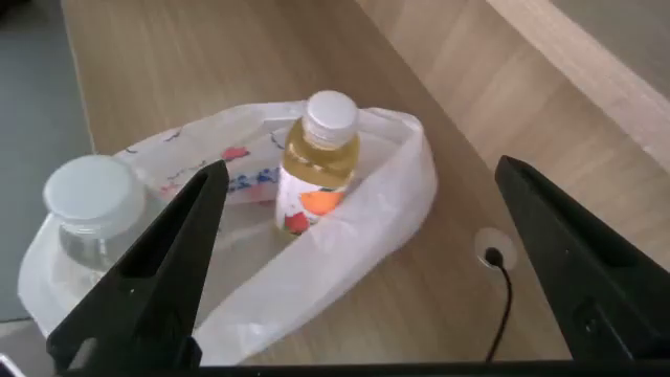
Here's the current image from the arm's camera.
The depth of pixel (173, 181) is thirty-one centimetres.
Along the camera's viewing axis, pixel (185, 163) is thirty-two centimetres out.
The distance from the camera to pixel (187, 169) comes out to thirty-two centimetres.
The estimated distance from pixel (173, 181) to pixel (185, 163) is two centimetres.
